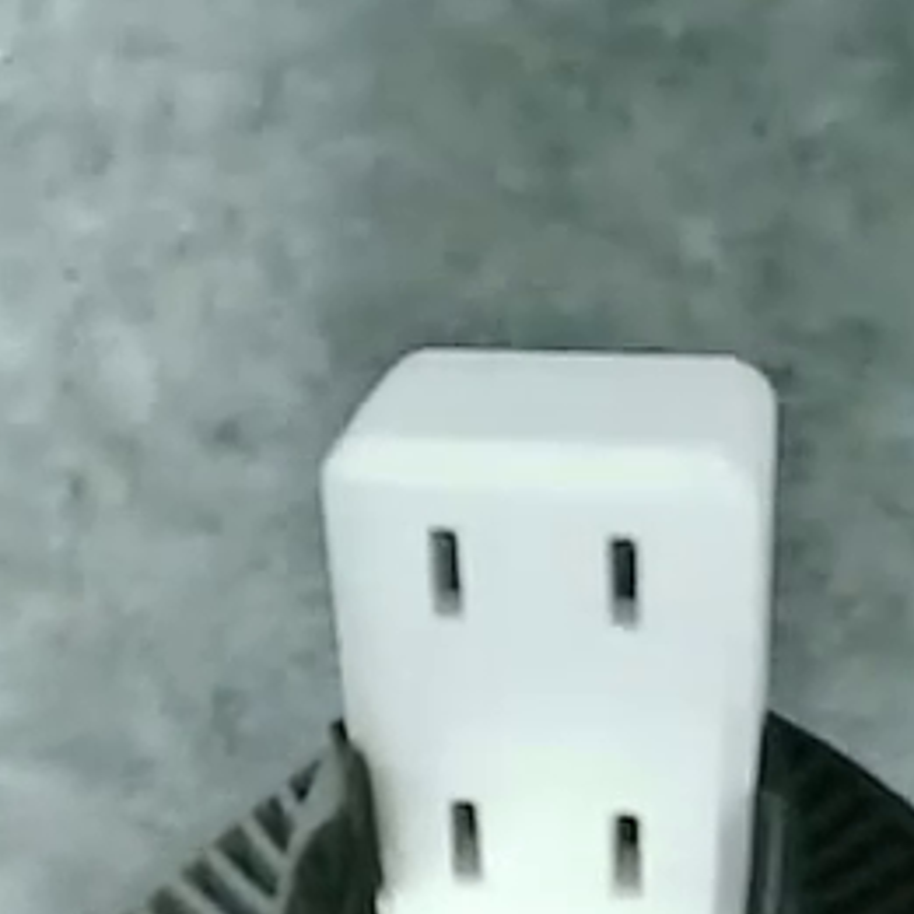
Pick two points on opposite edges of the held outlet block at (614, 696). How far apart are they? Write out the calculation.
Actual span ≈ 3.0 cm
Edge pixels: (343, 690), (766, 700)
Span in the image = √((766 - 343)² + (700 - 690)²) = 423 px
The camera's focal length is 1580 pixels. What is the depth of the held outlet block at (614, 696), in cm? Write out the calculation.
Depth = focal length × actual span / span in the image = 1580 × 3.0 / 423 = 11.2 cm
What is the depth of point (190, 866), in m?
0.105
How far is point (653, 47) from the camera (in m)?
0.112
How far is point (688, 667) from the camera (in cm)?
10.7
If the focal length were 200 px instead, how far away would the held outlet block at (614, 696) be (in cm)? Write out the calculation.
Depth = focal length × actual span / span in the image = 200 × 3.0 / 423 = 1.4 cm
